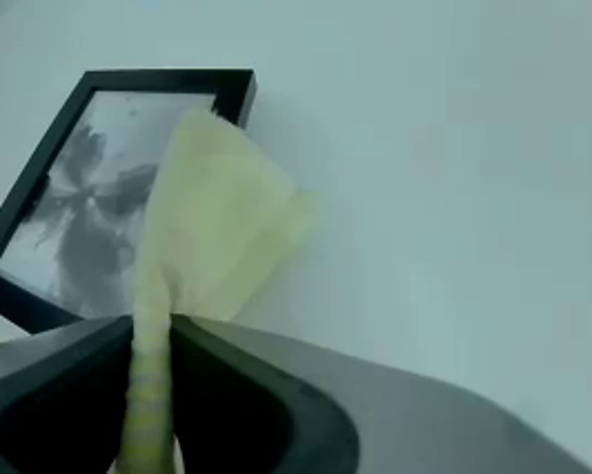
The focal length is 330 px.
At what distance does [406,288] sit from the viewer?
0.436 feet

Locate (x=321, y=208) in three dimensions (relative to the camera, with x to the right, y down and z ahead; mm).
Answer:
(11, -12, 146)

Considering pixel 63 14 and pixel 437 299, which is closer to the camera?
pixel 437 299

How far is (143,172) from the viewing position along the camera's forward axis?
14.2 cm

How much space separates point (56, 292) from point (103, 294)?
2.4cm

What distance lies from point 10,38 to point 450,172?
1.306 feet

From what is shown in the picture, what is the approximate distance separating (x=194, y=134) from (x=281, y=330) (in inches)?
3.27

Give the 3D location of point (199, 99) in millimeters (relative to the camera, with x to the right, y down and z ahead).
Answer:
(-46, -70, 157)

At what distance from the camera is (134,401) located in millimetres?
98

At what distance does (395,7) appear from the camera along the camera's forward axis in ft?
0.633

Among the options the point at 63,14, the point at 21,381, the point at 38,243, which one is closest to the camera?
the point at 21,381

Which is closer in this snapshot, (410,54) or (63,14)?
(410,54)

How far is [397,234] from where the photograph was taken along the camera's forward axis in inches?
5.51

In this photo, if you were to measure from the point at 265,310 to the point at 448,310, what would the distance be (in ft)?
0.217

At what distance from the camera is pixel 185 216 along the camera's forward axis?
0.393ft

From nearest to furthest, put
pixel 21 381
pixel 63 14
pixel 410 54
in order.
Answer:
pixel 21 381, pixel 410 54, pixel 63 14

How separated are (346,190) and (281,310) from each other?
56 mm

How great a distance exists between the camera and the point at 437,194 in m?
0.146

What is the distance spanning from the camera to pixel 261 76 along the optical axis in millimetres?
173

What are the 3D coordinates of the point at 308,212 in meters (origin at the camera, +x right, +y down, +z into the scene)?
(0.005, -0.010, 0.147)

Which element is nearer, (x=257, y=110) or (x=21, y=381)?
(x=21, y=381)

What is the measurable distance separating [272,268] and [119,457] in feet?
0.295

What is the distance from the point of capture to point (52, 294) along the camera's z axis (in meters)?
0.119
